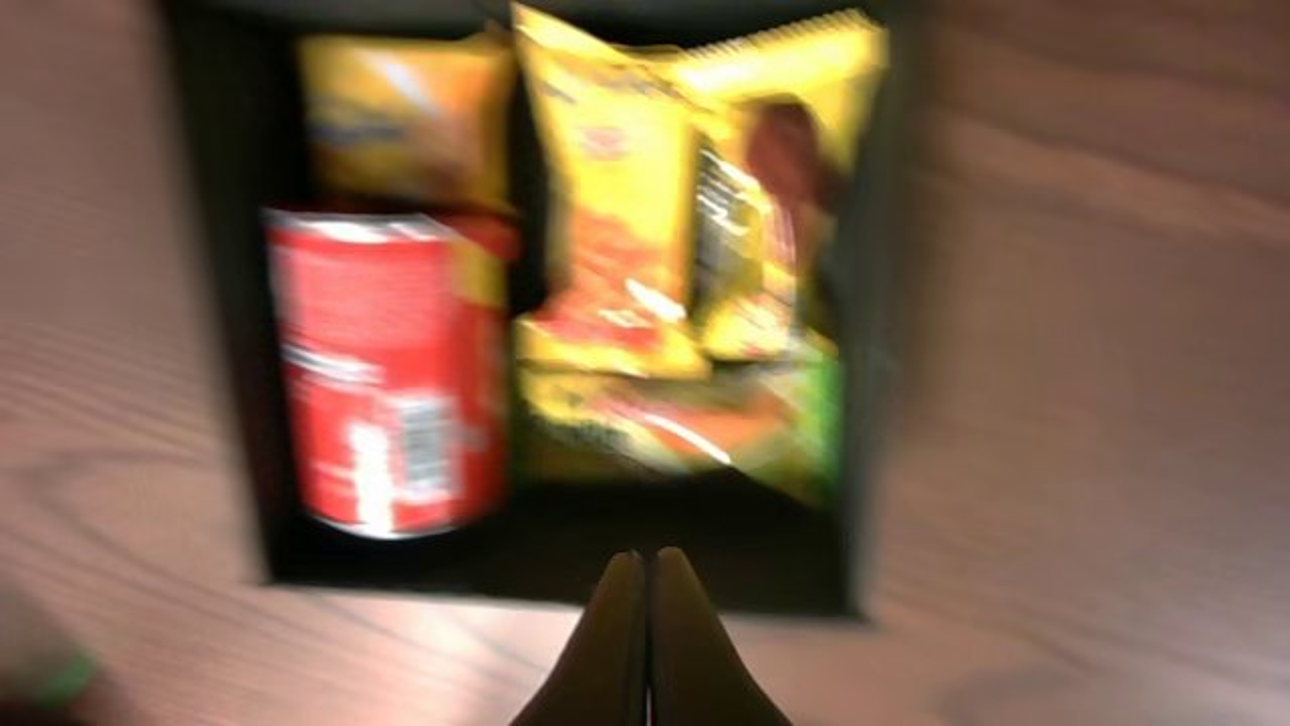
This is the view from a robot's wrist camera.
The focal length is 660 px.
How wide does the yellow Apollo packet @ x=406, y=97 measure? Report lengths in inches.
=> About 2.5 in.
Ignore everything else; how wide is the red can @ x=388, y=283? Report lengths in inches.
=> About 2.7 in.
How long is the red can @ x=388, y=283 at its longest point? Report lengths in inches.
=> About 4.0 in.
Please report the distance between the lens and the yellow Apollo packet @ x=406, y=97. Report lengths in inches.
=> About 8.4 in.
